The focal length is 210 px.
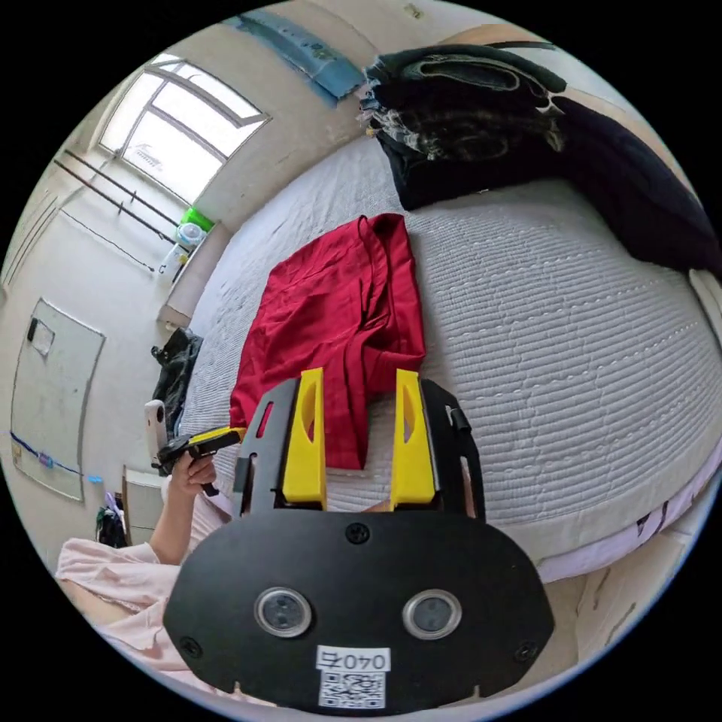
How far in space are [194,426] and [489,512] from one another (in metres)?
0.77

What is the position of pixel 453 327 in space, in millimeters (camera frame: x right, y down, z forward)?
(99, -45, 217)

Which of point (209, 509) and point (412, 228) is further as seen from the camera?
point (209, 509)

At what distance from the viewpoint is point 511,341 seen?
177mm

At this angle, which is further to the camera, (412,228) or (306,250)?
(306,250)

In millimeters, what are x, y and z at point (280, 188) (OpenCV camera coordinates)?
(-747, -1632, 1416)

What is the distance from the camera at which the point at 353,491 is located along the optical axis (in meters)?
0.21

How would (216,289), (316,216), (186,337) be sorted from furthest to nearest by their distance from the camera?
1. (216,289)
2. (186,337)
3. (316,216)

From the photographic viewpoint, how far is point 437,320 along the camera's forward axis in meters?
0.23

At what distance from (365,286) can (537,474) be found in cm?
30.7

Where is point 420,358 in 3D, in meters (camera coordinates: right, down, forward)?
(0.057, -0.010, 0.205)

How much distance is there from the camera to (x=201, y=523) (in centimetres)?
38.7

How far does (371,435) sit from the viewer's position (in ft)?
0.73

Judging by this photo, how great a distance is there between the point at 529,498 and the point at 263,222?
5.288ft

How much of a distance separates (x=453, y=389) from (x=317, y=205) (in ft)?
2.68

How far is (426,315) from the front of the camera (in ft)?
0.79

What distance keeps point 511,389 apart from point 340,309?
0.822 ft

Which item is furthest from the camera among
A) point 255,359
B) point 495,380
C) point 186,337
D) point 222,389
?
point 186,337

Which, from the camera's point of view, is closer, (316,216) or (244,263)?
(316,216)

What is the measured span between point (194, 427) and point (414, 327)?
71.4cm

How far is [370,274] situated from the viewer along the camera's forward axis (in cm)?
30.5

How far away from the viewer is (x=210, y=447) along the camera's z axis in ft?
0.85

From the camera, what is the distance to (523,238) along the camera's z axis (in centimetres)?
19.9
